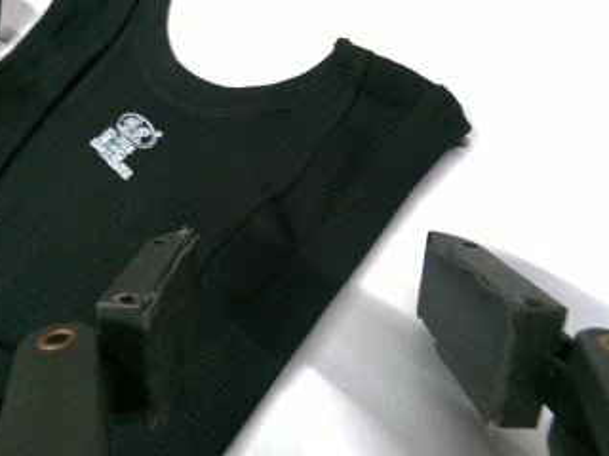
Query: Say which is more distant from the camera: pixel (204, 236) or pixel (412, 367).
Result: The farther one is pixel (204, 236).
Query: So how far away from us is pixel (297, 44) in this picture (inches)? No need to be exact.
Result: 6in.
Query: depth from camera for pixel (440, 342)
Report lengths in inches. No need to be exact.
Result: That's 4in.
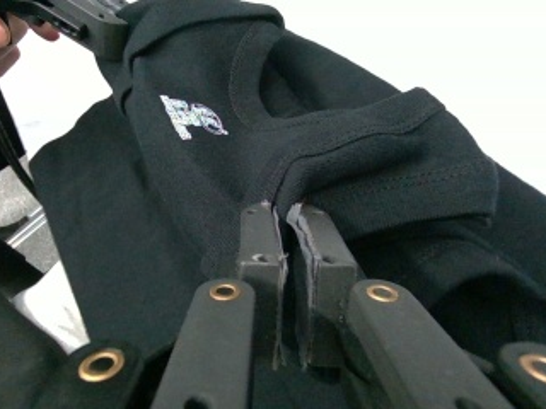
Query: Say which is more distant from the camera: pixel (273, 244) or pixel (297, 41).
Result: The farther one is pixel (297, 41).
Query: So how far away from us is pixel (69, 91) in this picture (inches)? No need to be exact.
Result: 13in.
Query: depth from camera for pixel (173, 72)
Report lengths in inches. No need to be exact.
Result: That's 7in.
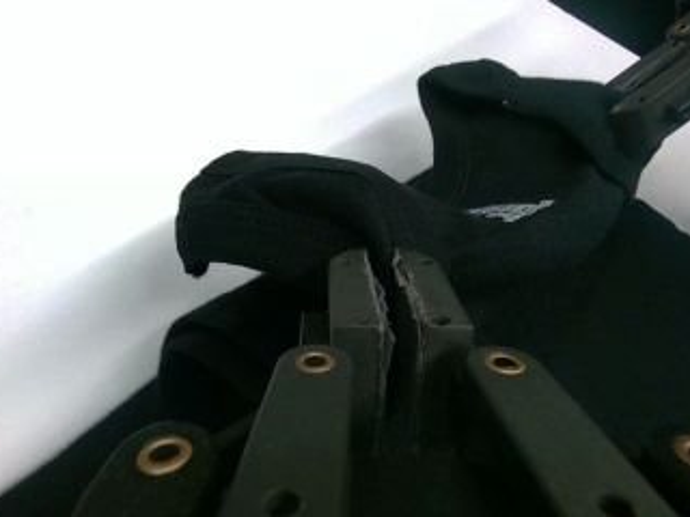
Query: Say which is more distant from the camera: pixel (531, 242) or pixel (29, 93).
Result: The farther one is pixel (29, 93).
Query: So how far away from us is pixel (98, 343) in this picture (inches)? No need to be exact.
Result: 7in.
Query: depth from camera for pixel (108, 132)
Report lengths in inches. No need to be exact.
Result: That's 9in.
